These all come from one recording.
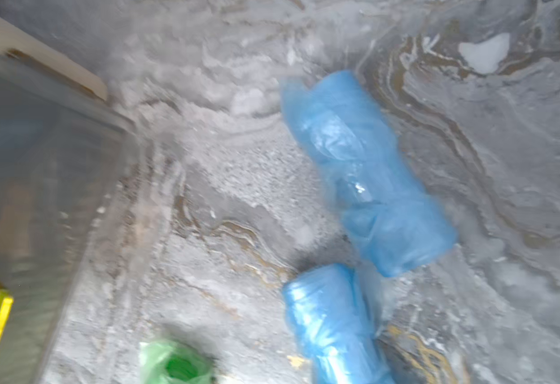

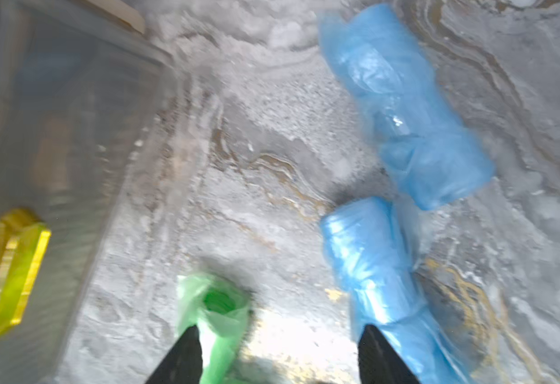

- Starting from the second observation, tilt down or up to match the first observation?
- up
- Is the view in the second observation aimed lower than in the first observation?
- yes
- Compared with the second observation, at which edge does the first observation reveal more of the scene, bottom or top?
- top
